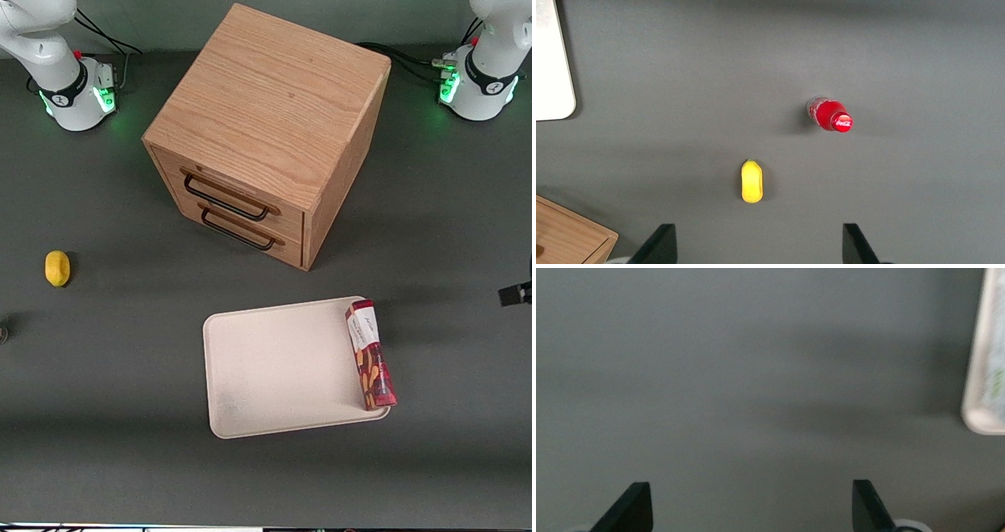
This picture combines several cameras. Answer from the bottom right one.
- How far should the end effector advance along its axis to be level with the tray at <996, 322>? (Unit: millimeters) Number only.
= 234
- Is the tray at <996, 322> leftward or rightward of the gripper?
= right
